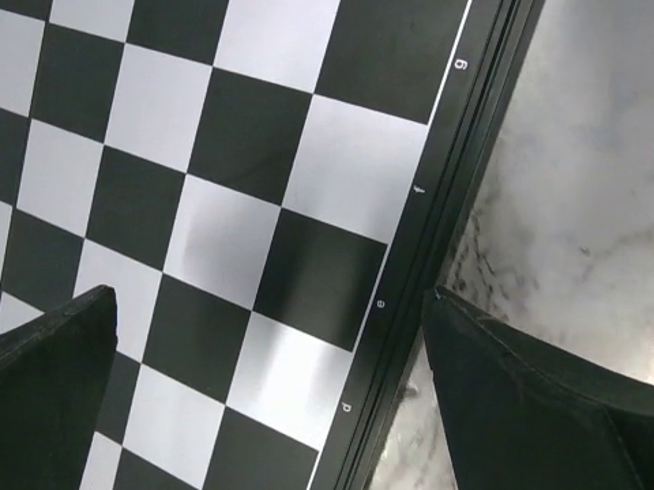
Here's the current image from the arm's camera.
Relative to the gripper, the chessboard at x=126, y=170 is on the left.
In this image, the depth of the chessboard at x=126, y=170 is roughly 0.20 m.
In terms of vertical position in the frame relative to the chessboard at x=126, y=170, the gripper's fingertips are further down.
